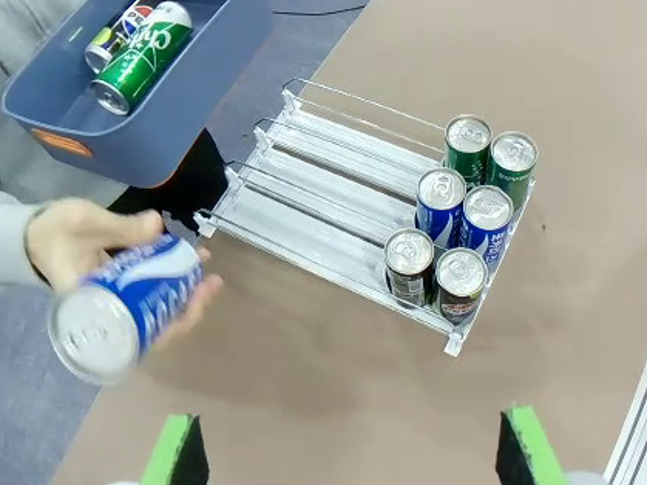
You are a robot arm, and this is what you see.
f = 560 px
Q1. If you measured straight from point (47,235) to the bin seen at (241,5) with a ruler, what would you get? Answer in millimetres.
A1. About 304 mm

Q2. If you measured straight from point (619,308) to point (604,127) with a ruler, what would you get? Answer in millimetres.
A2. About 276 mm

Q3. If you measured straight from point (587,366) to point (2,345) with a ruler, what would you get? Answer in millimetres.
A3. About 1846 mm

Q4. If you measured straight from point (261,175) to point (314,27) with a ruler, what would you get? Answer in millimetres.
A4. About 1582 mm

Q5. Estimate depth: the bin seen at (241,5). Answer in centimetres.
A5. About 53.1 cm

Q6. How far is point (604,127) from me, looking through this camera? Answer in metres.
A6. About 0.725 m

